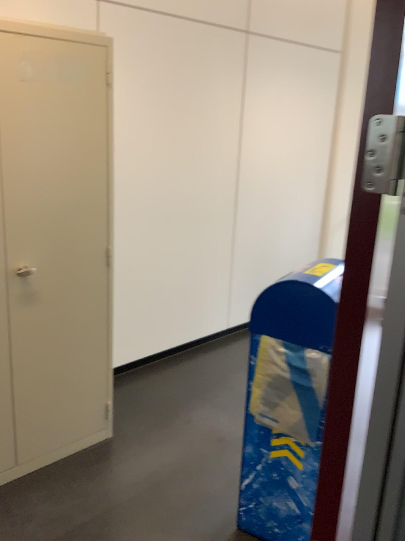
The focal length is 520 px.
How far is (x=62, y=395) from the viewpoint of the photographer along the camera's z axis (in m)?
2.42

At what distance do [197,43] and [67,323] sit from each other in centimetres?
184

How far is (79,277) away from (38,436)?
74 centimetres

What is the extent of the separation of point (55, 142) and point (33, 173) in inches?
6.2

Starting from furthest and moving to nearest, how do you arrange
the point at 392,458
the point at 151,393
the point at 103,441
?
1. the point at 151,393
2. the point at 103,441
3. the point at 392,458

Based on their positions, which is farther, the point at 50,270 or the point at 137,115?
the point at 137,115

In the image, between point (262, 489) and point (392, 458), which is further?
point (262, 489)

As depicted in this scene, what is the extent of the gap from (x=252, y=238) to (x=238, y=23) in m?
1.48

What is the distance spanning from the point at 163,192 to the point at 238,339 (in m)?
1.33

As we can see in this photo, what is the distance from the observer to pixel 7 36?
187 centimetres

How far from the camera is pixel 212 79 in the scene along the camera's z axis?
10.5 ft

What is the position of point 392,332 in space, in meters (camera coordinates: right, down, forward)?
(0.30, 0.10, 0.83)

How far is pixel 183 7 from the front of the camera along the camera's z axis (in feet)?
9.62

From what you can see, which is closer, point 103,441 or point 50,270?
point 50,270

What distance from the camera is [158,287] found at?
332cm

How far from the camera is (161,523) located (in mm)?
2118

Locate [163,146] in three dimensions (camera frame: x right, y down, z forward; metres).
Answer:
(-0.23, -0.74, 3.09)

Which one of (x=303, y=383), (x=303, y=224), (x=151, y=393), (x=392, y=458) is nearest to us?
(x=392, y=458)

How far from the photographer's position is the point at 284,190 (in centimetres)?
395

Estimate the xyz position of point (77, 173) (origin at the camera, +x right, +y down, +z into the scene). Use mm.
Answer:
(-534, -413, 2196)

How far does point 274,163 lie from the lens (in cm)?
380

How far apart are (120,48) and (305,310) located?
5.74 ft

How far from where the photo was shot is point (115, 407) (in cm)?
290
